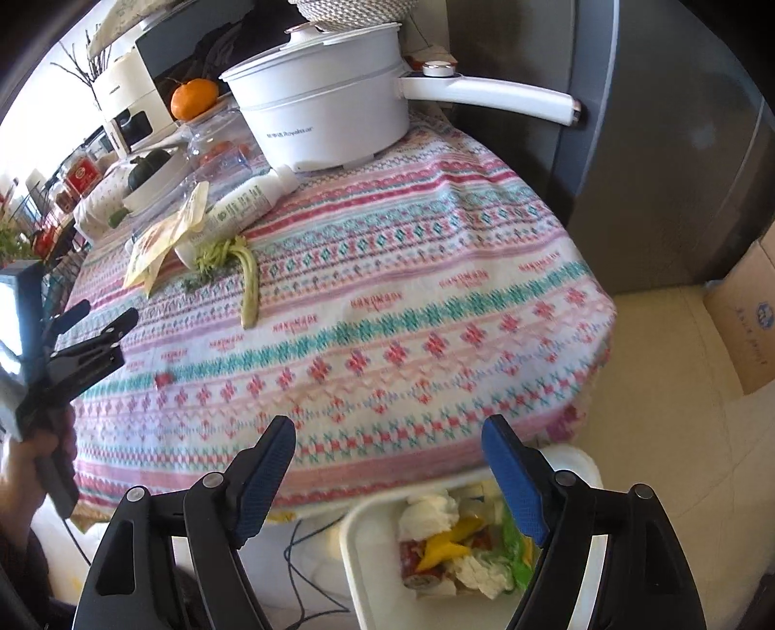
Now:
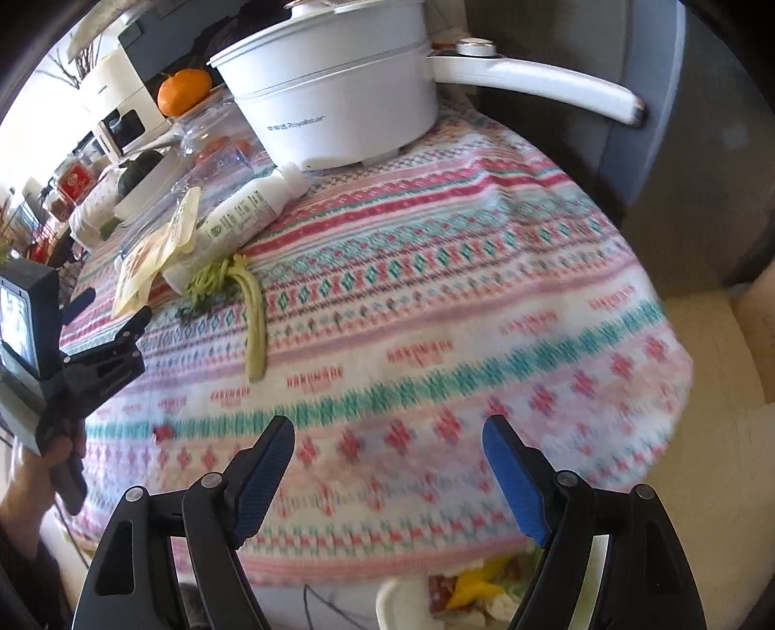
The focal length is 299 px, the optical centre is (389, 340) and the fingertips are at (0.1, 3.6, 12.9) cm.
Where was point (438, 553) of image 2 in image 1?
[386, 457]
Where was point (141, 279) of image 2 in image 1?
[154, 255]
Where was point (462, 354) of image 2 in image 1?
[409, 302]
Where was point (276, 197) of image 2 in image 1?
[272, 192]
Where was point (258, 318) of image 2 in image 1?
[253, 283]
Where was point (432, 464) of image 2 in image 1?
[382, 382]
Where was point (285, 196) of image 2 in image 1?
[279, 192]
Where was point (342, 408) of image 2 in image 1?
[315, 343]
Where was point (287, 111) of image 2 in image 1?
[283, 122]
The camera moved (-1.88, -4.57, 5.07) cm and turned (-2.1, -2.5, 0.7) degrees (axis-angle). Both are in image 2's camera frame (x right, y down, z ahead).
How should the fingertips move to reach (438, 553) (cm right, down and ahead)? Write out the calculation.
In image 1: (386, 457)
Lens distortion: too large to triangulate
Estimated depth ≈ 13.0 cm
Right of the camera ≈ 2.6 cm
Down from the camera ≈ 11.5 cm
From the fingertips = (right, down, depth) - fingertips = (2.6, 11.5, 13.0) - (0.1, 3.6, 12.9) = (2.5, 7.9, 0.1) cm
If I closed now, would that point be between the fingertips? no
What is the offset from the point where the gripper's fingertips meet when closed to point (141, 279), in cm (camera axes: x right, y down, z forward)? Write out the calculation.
In image 1: (154, 255)
Lens distortion: too large to triangulate
Estimated depth ≈ 20.5 cm
Right of the camera ≈ -23.5 cm
Down from the camera ≈ -5.7 cm
From the fingertips = (right, down, depth) - fingertips = (-23.5, -5.7, 20.5) - (0.1, 3.6, 12.9) = (-23.6, -9.3, 7.6) cm
If I closed now, would that point be between the fingertips? no
